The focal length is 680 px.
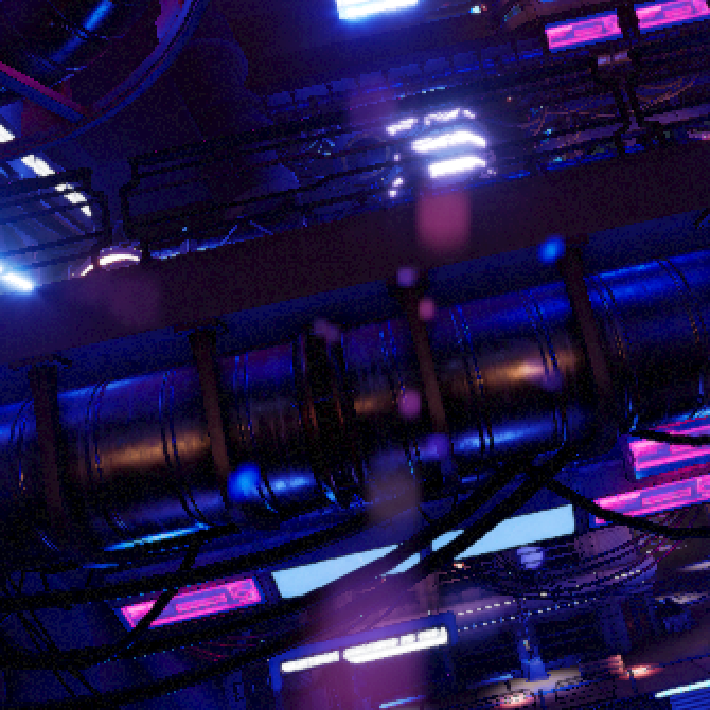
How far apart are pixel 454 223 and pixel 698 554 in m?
74.2

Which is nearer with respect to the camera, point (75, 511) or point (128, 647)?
point (75, 511)

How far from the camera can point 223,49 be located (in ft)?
166

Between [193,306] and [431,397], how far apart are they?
2.32m

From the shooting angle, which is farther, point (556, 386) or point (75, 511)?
point (75, 511)

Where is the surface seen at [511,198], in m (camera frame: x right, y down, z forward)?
(1.48, -1.46, 6.19)

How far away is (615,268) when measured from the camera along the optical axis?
669 cm

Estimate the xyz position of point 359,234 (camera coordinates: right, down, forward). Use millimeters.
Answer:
(70, -1124, 6304)

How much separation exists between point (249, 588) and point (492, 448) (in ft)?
56.1

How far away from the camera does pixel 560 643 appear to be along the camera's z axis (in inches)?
1516

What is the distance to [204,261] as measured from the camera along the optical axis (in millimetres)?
6442

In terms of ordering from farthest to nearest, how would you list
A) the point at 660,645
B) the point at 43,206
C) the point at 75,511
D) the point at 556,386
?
the point at 660,645
the point at 43,206
the point at 75,511
the point at 556,386

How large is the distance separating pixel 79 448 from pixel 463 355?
3.64 m

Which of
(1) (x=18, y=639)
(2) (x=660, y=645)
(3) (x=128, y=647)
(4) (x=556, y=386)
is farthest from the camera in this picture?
(2) (x=660, y=645)

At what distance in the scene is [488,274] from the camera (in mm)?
6822

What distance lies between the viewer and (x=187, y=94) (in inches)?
1920

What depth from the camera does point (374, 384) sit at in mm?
6294

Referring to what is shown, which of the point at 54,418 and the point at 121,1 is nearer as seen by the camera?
the point at 54,418

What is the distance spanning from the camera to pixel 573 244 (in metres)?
6.05

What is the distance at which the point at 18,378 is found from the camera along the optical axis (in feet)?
23.6

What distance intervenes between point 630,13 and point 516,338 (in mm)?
60549

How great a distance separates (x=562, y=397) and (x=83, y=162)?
4101cm

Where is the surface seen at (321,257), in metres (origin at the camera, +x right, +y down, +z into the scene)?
(-0.28, -0.90, 6.30)
